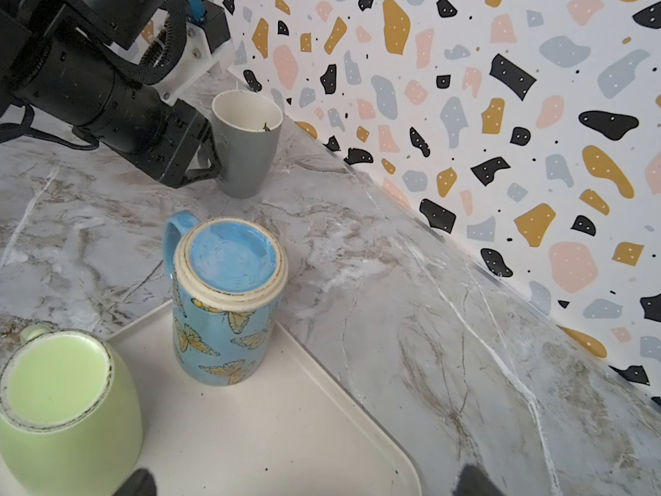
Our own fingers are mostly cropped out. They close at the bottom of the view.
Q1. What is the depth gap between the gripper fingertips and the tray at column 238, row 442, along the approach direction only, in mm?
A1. 170 millimetres.

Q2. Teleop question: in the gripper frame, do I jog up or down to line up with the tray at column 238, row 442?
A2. Down.

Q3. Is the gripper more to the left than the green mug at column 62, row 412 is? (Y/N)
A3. N.

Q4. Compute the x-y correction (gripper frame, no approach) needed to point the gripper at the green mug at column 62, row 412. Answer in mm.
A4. 128 millimetres to the left, 81 millimetres down.

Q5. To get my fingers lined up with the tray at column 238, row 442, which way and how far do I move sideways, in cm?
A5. 5.2 centimetres to the left.

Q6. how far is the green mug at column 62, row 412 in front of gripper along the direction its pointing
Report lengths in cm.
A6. 9.9 centimetres.

